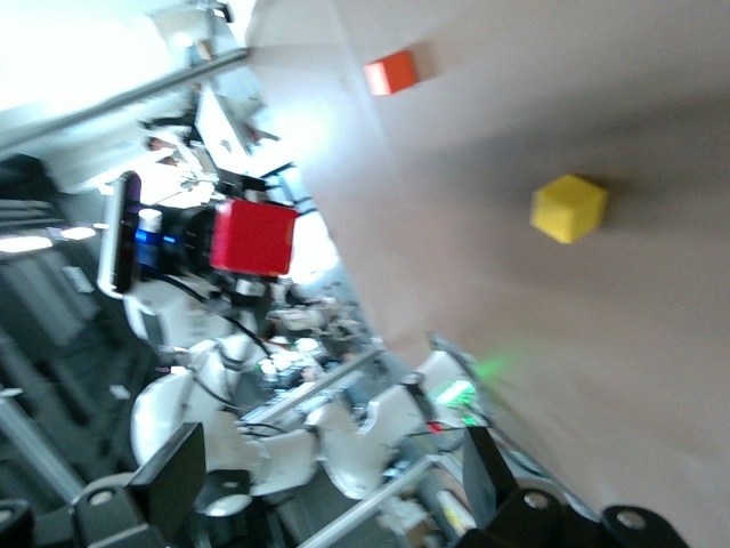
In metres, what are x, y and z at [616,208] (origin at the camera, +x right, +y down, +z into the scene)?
(0.265, -0.072, 0.467)

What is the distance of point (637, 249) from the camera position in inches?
18.47

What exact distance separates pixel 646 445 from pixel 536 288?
264 millimetres

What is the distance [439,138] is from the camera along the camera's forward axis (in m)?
0.694

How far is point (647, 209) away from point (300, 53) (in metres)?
0.860

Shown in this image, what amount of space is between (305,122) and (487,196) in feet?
2.482

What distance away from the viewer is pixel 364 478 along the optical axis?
1011 mm

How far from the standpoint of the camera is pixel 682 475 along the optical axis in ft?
1.907

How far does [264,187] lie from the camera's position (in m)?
0.409

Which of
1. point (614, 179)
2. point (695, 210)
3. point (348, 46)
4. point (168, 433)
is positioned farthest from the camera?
point (348, 46)

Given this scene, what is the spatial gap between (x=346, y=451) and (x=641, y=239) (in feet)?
2.547

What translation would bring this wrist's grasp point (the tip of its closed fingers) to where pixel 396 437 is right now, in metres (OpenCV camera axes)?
(0.080, 0.333, 0.905)

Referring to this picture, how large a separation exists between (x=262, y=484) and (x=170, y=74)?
4.036 feet

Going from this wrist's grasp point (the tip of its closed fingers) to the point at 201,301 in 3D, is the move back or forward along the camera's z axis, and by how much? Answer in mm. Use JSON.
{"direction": "forward", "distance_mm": 272}

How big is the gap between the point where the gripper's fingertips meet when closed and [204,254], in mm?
307

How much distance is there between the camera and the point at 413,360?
146.6 centimetres

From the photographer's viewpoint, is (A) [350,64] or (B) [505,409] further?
(B) [505,409]

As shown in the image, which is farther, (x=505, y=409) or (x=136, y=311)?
(x=505, y=409)

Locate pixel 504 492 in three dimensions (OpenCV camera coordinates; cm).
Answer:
(3.5, 5.6, 11.3)

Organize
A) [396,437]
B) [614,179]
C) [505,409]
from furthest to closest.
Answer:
[396,437], [505,409], [614,179]

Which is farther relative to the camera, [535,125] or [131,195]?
[535,125]

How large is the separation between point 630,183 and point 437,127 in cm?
32.2

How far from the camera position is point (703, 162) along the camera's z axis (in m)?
0.368

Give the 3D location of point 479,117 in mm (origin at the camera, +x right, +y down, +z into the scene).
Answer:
(149, -211, 586)

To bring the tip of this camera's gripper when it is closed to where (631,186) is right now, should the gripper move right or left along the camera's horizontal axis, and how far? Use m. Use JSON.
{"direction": "right", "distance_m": 0.274}

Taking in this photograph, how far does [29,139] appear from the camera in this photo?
1.268 m

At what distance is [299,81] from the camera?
1117 mm
